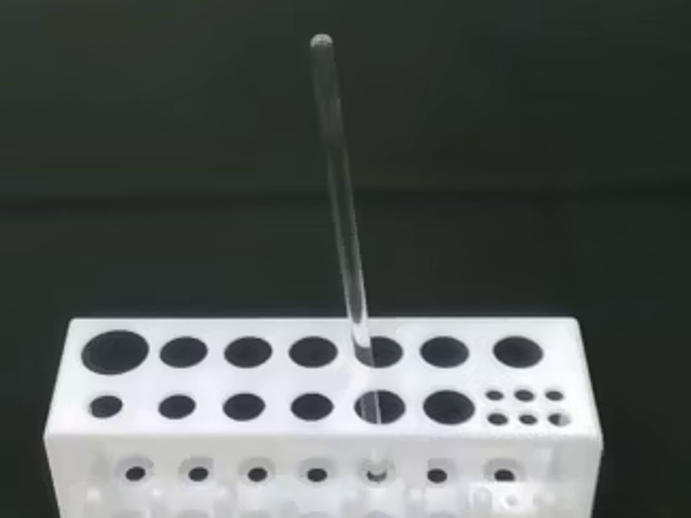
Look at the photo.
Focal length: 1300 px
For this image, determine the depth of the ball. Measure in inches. I can't answer that: there isn't a ball in the photo.
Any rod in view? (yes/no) Yes.
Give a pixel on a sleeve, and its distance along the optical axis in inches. I can't spot any sleeve.
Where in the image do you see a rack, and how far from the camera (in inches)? <326, 471>, 21.6 in
